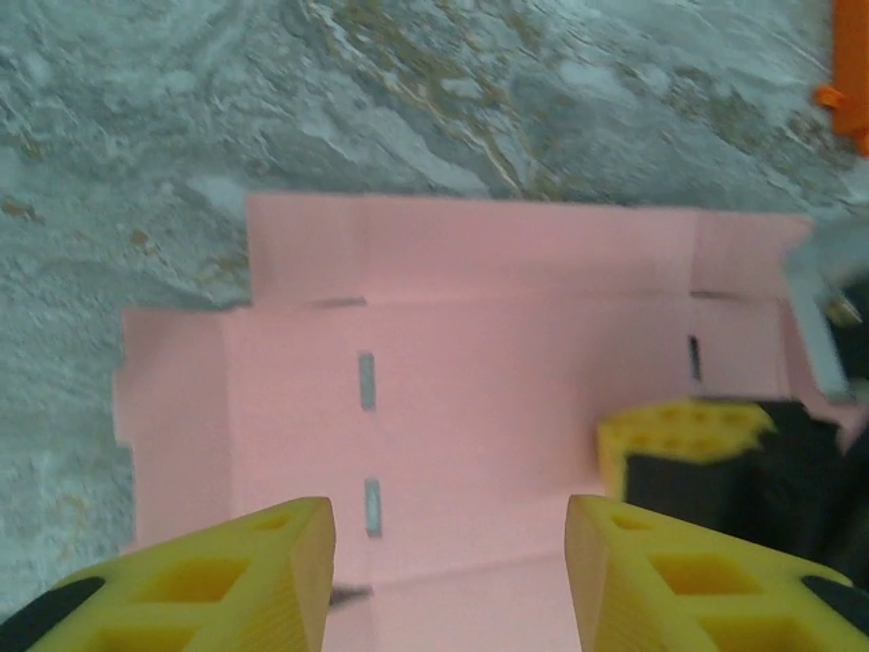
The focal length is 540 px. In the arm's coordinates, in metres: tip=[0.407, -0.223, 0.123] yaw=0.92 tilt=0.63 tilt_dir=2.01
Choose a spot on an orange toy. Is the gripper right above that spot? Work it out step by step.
Orange toy: at (846, 95)
Where the gripper would land: (356, 454)
Offset right in the image ≈ 0.240 m
Offset up in the image ≈ 0.168 m
Image right, in the arm's axes = (cos(yaw), sin(yaw)) = (cos(0.92), sin(0.92)) = (0.606, 0.796)
Image up, in the arm's axes = (-sin(yaw), cos(yaw)) = (-0.796, 0.606)
Move = offset right * image right + offset up * image up = 0.240 * (0.606, 0.796) + 0.168 * (-0.796, 0.606) = (0.012, 0.293) m
Target = tip + move = (0.407, -0.223) + (0.012, 0.293) = (0.419, 0.070) m
Distance to move = sqrt(0.012^2 + 0.293^2) = 0.293 m
Lined up (within 0.02 m)? 0.293 >= 0.02, so no
